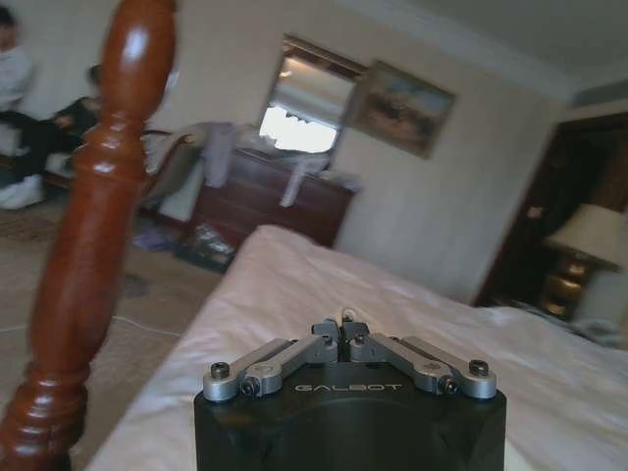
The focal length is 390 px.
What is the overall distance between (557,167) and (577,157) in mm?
173

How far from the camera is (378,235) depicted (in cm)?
365.8

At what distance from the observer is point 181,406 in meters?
0.42

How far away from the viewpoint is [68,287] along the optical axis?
47.5cm

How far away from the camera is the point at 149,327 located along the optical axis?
5.788ft

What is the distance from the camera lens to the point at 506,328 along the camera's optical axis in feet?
5.29

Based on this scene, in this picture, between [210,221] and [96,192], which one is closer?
[96,192]

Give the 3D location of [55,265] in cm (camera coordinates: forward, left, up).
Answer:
(47.1, 32.1, -3.2)

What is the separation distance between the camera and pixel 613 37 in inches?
106.31

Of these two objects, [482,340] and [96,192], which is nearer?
[96,192]

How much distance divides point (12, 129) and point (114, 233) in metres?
3.08

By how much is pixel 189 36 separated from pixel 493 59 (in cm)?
263.7

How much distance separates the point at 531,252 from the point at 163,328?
319.2 centimetres

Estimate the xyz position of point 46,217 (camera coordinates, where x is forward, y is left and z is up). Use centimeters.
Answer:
(253.7, 179.1, 14.8)

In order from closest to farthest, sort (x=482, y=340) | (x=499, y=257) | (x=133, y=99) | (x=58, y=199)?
(x=133, y=99)
(x=482, y=340)
(x=58, y=199)
(x=499, y=257)

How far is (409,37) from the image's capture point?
3.33 meters

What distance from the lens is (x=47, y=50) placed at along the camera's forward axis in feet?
10.40

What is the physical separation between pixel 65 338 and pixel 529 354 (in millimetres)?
1239

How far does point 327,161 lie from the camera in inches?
123.80

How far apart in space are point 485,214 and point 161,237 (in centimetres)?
289.4

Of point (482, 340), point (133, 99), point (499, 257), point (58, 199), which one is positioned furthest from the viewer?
point (499, 257)

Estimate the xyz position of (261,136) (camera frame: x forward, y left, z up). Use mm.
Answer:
(3031, 433, 807)
